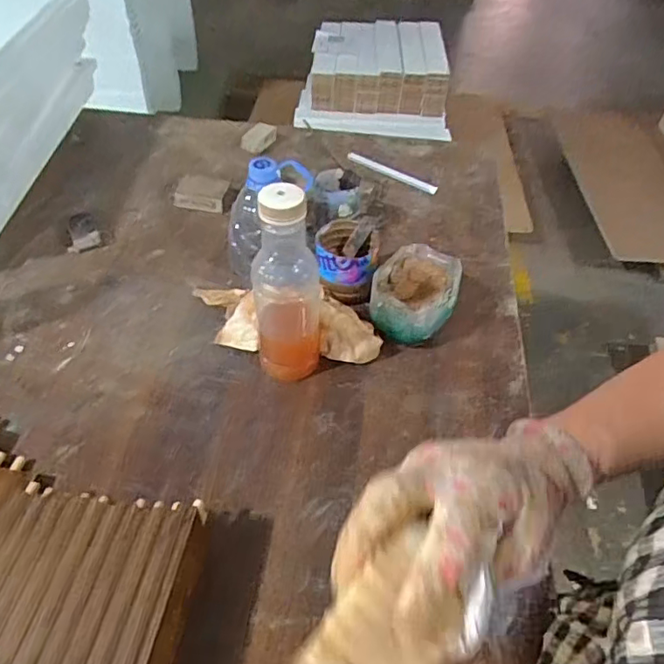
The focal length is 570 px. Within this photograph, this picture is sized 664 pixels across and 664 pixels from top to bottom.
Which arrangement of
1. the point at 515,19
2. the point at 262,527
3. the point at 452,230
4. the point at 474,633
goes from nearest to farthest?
the point at 474,633
the point at 262,527
the point at 452,230
the point at 515,19

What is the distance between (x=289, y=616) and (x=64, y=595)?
16.2 cm

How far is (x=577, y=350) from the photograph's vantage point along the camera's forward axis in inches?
64.41

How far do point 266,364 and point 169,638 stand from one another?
0.888ft

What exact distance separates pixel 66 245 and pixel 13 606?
478 millimetres

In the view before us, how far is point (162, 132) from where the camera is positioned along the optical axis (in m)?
0.915

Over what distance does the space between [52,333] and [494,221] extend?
570 mm

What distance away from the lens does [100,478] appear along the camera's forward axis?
1.677ft

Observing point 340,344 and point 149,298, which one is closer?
point 340,344

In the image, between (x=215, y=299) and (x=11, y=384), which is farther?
(x=215, y=299)

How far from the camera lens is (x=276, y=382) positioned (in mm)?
590

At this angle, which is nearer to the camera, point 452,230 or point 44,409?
point 44,409

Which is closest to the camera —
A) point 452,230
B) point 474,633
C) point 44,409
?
point 474,633

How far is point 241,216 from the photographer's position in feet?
2.279

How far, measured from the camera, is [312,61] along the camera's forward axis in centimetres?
201.2

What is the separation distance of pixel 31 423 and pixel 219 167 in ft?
1.659

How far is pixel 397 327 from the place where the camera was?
61.2cm

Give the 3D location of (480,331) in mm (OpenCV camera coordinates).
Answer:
(168, 0, 648)

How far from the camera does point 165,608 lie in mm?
386

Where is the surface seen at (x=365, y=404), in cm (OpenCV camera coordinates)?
(3.4, 7.3, 57.6)

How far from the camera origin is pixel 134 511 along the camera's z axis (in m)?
0.429

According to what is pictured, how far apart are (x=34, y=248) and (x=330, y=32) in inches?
56.92

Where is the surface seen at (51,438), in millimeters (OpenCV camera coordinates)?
(-265, 100, 541)
